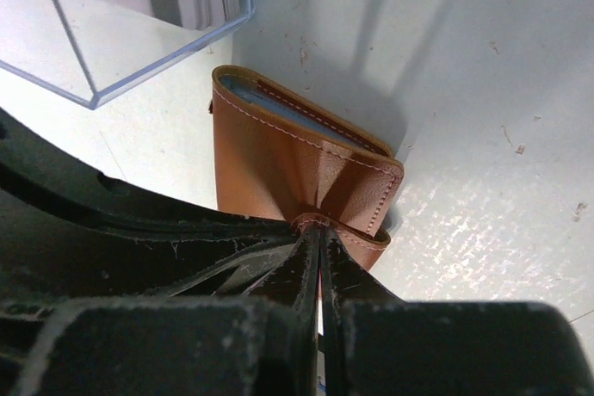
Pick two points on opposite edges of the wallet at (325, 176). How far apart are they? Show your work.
Real size ≈ 7.6 cm
Edges: (213, 131), (390, 202)
Size in pixels = √((390 − 213)² + (202 − 131)²) = 191 px
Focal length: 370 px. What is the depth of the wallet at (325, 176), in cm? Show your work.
Depth = focal length × real size / size in pixels = 370 × 7.6 / 191 = 14.7 cm
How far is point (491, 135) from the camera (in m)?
0.110
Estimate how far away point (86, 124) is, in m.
0.239
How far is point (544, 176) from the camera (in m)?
0.109
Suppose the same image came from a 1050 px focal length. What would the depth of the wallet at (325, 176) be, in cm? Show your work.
Depth = focal length × real size / size in pixels = 1050 × 7.6 / 191 = 41.8 cm
